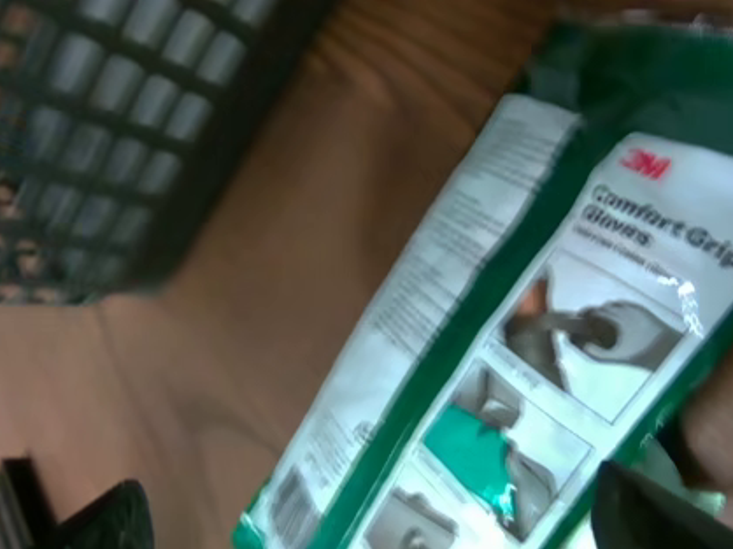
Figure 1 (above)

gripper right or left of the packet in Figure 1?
left
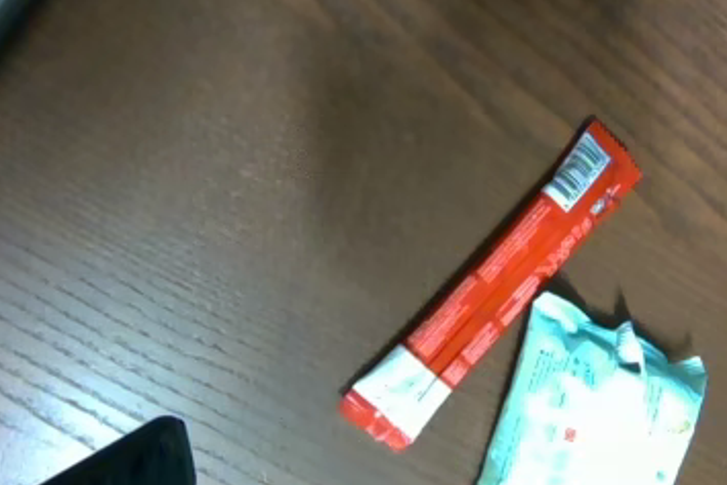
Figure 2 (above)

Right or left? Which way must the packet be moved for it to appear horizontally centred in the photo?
left
